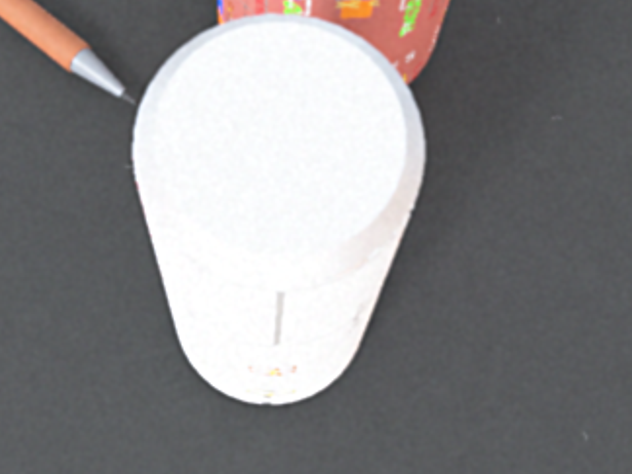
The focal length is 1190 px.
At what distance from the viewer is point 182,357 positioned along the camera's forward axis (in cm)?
33.6

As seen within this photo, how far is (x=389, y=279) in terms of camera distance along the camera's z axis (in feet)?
1.135

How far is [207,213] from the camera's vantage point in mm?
208

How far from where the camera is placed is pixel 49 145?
1.159 ft

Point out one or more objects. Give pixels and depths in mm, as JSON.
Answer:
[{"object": "can", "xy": [276, 196], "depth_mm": 210}]
